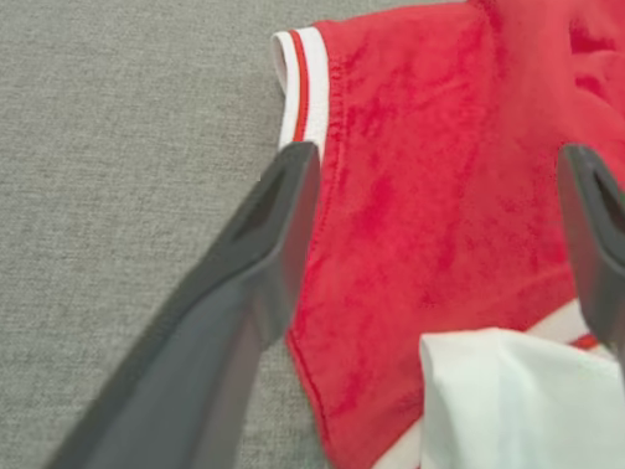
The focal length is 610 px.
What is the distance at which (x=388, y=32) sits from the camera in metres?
0.22

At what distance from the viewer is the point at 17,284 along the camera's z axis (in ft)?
0.64

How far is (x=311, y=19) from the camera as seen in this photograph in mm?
292

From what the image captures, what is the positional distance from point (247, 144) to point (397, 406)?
4.48 inches

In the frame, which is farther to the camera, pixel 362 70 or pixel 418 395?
pixel 362 70

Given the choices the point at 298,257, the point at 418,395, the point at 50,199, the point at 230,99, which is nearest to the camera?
the point at 298,257

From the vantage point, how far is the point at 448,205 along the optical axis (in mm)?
200

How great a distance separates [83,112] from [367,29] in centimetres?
11.2

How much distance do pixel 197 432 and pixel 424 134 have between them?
0.16 m

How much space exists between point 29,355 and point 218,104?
111mm

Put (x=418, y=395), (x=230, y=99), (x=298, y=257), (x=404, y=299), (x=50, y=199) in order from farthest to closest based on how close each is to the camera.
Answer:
1. (x=230, y=99)
2. (x=50, y=199)
3. (x=404, y=299)
4. (x=418, y=395)
5. (x=298, y=257)

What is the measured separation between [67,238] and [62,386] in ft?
0.16

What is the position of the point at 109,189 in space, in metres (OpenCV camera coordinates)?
(-0.067, -0.016, 0.217)

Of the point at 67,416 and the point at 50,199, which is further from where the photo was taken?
the point at 50,199

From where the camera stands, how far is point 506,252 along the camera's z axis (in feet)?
0.58

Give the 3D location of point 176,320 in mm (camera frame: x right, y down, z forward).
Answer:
(-15, 10, 76)

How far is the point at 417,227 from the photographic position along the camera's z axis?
199mm

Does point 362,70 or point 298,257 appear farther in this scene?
point 362,70

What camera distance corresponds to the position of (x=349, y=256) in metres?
0.20

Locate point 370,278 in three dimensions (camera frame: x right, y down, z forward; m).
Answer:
(0.018, 0.013, 0.192)

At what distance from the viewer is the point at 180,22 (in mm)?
280

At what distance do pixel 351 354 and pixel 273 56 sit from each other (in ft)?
0.48

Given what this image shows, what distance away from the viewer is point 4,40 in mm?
266
